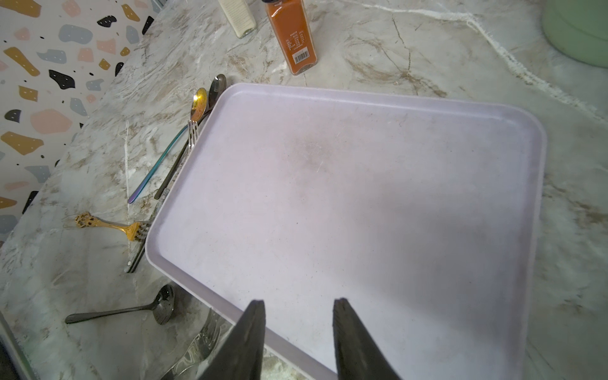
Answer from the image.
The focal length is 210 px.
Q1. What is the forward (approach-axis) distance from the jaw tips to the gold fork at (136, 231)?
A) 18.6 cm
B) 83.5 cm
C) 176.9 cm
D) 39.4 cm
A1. A

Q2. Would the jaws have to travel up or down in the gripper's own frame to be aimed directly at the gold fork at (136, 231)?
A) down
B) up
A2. A

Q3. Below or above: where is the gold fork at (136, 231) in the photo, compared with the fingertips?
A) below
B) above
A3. B

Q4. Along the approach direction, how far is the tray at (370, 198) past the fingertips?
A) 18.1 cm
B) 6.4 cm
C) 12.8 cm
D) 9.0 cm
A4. C

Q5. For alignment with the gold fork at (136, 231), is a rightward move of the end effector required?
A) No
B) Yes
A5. A

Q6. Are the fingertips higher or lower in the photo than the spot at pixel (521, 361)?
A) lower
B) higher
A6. B

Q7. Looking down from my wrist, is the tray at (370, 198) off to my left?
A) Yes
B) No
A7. B

